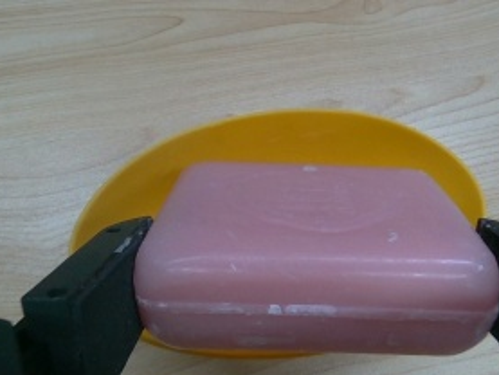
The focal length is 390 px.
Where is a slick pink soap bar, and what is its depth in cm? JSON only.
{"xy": [301, 256], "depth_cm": 7.5}
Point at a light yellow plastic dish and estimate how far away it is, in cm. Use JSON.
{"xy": [328, 137], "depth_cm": 13.6}
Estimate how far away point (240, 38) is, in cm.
20.4
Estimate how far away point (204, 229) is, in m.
0.082
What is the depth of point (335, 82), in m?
0.202
